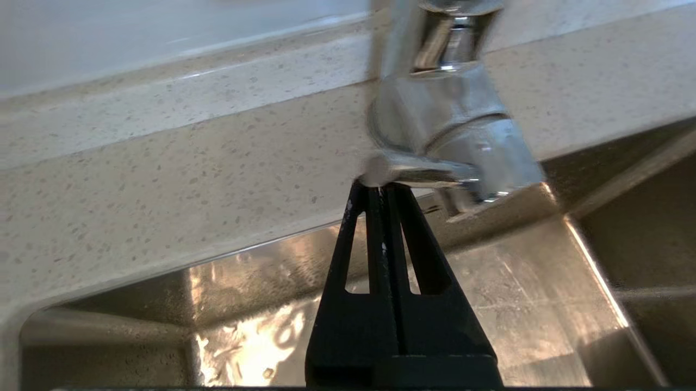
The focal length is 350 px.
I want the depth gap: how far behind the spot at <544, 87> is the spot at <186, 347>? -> 103 mm
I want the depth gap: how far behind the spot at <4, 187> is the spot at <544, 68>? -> 54 mm
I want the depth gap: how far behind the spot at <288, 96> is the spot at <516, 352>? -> 152 mm
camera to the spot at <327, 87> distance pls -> 263 mm
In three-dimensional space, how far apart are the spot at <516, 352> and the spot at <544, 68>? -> 312 mm
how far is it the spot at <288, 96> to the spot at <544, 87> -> 208 mm
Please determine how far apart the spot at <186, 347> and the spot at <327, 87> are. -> 326 mm
